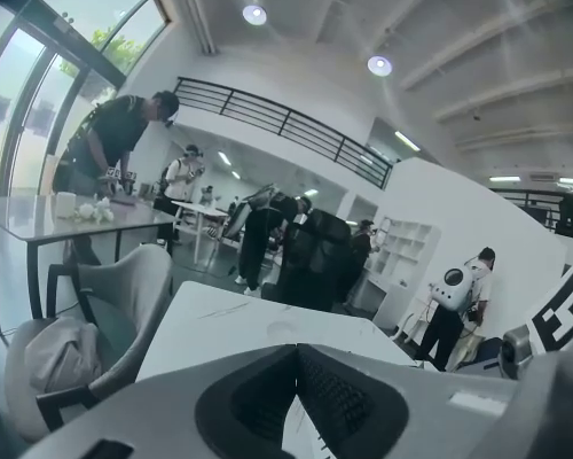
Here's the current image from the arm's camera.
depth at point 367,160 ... 4.40 metres
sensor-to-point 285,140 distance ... 4.00 metres
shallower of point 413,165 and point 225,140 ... Point 413,165
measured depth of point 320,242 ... 1.13 metres
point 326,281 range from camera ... 1.12 metres
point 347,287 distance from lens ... 2.97 metres
